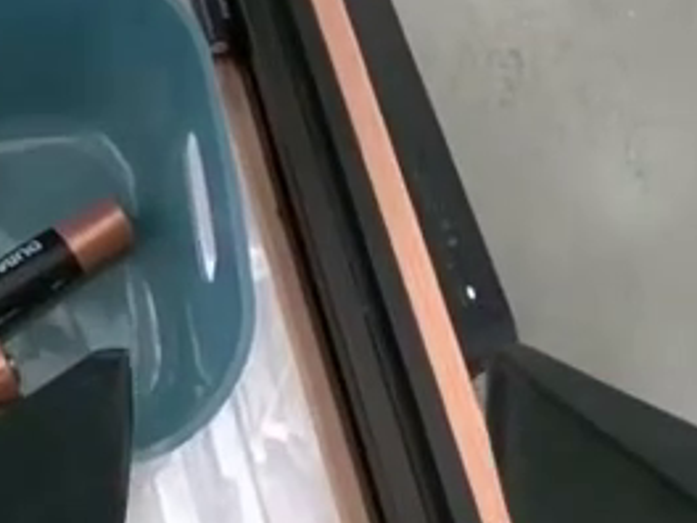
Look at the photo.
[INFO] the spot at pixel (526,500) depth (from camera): 9.8 centimetres
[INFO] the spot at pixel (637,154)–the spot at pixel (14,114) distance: 116.7 centimetres
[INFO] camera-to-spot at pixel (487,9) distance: 128.1 centimetres
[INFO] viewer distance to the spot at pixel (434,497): 21.3 centimetres
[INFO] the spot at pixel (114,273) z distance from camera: 21.2 centimetres
